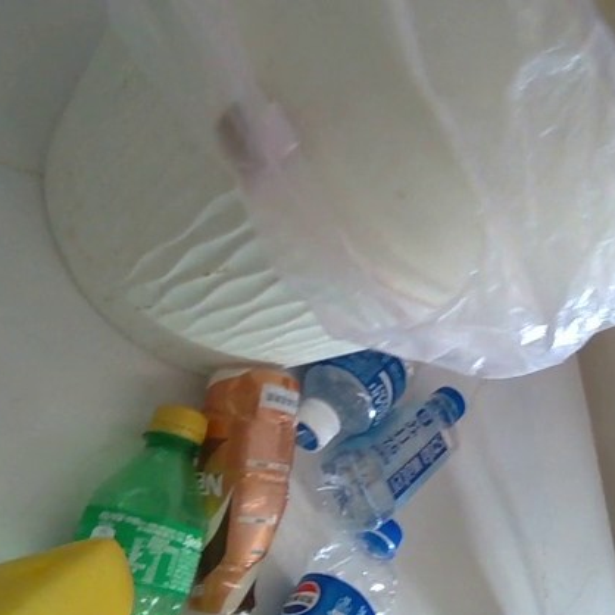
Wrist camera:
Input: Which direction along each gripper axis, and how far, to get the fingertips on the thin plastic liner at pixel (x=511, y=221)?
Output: right: 3.0 cm; up: 3.5 cm; forward: 9.1 cm
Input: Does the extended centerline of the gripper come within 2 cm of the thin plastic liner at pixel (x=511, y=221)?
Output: no
